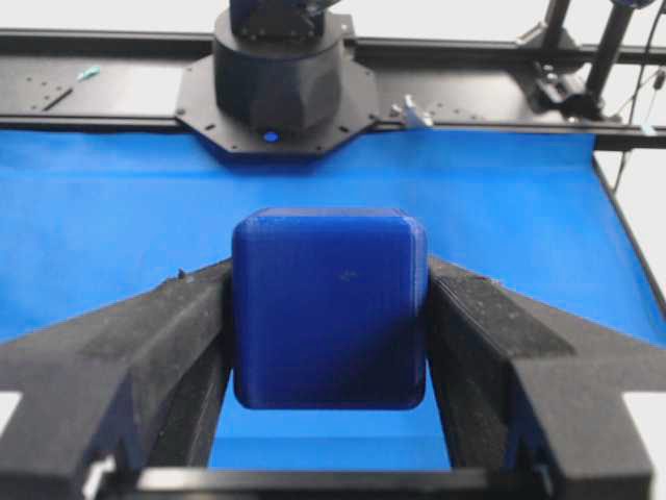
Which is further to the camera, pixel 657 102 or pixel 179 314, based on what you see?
pixel 657 102

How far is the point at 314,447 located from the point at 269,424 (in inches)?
1.34

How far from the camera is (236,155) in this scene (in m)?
0.60

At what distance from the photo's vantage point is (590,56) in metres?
0.77

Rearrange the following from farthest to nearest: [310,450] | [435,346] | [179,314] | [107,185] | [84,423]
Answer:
1. [107,185]
2. [310,450]
3. [435,346]
4. [179,314]
5. [84,423]

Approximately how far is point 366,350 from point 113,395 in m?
0.06

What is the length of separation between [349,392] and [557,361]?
53 mm

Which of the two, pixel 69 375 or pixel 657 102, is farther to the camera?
pixel 657 102

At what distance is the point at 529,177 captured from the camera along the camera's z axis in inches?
24.56

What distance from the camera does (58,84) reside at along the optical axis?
2.286 ft

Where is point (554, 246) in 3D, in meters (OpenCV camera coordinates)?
(0.197, 0.001, 0.562)

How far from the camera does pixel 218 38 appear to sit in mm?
590

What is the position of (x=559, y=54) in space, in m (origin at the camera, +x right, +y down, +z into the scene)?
(0.276, -0.222, 0.768)

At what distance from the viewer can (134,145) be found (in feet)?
2.04

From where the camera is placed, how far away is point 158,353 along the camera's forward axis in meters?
0.10

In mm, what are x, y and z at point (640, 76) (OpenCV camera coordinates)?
(329, -175, 681)

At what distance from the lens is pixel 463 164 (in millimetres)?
629

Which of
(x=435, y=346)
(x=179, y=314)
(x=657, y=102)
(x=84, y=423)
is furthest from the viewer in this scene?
(x=657, y=102)

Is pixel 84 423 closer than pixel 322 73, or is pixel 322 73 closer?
pixel 84 423

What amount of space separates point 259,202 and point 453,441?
0.47 metres

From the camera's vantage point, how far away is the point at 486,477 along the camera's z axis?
0.279 ft

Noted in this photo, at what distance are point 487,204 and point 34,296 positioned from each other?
0.39 meters

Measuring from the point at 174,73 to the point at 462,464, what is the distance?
67.1cm
